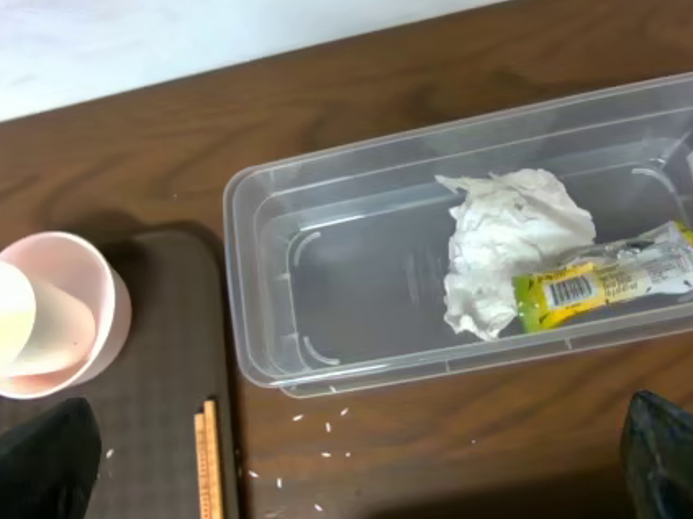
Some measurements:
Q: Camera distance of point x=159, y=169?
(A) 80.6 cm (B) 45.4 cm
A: (B) 45.4 cm
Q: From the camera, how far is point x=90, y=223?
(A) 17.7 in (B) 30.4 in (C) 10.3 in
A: (A) 17.7 in
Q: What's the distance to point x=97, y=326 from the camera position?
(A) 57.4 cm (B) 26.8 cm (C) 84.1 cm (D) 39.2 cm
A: (D) 39.2 cm
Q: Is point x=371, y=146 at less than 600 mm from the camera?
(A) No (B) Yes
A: (B) Yes
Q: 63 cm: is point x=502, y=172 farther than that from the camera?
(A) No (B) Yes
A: (A) No
